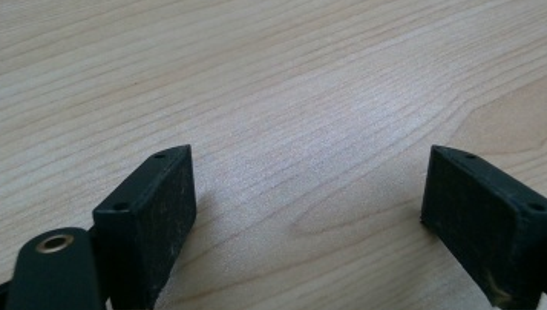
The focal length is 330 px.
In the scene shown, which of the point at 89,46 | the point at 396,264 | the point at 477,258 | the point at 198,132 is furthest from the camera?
the point at 89,46

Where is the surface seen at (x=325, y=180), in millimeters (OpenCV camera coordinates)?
(17, 8, 111)

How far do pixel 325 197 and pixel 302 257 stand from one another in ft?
0.07

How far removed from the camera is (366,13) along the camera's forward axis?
14.9 cm

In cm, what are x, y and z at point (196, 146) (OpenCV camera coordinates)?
(-2.7, -0.3, 11.7)

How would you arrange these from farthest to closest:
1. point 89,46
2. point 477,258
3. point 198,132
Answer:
point 89,46 > point 198,132 > point 477,258

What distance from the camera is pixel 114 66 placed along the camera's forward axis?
13.5 centimetres

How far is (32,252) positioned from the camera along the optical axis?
0.191 feet

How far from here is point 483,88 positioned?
0.419ft

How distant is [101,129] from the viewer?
12.1 centimetres

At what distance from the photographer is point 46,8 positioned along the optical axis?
0.497 ft

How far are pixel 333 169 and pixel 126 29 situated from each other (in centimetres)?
10.8

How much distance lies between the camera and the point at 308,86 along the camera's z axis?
0.13 metres

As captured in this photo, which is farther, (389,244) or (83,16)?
(83,16)

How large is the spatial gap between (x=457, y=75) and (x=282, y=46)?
0.235 feet

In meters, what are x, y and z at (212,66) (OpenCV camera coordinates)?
(-0.025, -0.036, 0.134)

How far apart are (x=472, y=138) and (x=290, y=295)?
0.274 ft

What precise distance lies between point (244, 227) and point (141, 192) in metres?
0.04

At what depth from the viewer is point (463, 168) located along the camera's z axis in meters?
0.08

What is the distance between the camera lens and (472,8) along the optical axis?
0.490ft

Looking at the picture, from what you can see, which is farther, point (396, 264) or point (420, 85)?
point (420, 85)

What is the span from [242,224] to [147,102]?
61mm

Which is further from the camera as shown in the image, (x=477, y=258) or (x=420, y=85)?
(x=420, y=85)
